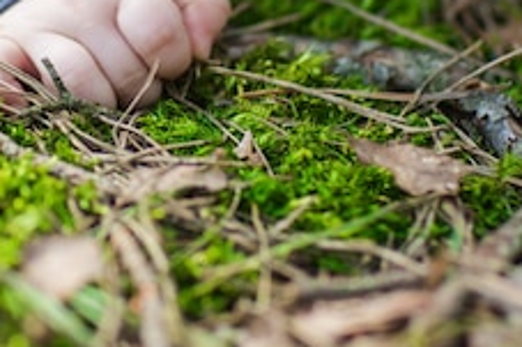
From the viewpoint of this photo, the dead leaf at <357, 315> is 36 cm away.
